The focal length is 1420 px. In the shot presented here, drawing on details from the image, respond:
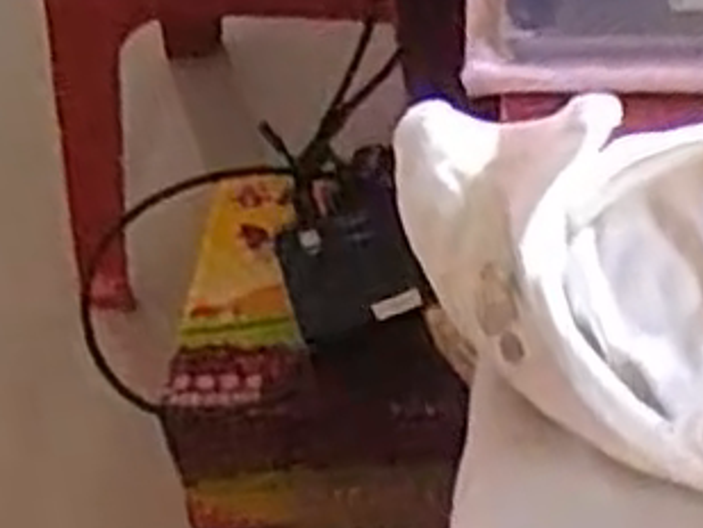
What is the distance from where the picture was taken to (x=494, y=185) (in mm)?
446

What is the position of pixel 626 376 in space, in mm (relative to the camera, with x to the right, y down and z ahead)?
(77, 32, 394)

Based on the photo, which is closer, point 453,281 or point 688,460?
point 688,460

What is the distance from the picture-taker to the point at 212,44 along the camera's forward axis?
3.770 ft

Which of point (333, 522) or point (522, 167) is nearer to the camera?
point (522, 167)

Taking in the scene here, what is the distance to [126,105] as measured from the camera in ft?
3.975

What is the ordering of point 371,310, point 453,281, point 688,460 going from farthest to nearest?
point 371,310, point 453,281, point 688,460

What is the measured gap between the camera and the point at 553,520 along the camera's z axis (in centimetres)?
39.6

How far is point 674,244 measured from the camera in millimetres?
414

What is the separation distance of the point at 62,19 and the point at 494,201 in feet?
2.404

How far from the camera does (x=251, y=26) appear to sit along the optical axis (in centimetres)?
113.5

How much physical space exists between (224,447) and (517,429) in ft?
1.466

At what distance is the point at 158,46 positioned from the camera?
114.6cm

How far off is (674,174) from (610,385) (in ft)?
0.234

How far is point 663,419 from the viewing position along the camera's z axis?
391 mm

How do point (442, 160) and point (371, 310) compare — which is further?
point (371, 310)

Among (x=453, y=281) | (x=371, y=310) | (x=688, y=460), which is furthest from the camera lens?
(x=371, y=310)

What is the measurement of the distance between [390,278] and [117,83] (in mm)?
431

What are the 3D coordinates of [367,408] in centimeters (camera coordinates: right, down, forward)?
(1.0, 8.3, 82.2)

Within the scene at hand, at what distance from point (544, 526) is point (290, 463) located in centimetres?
45.5

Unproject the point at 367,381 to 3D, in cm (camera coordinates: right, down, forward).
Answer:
(1.0, 6.7, 82.6)

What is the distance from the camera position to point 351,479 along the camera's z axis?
2.772 ft

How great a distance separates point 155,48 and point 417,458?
1.529ft
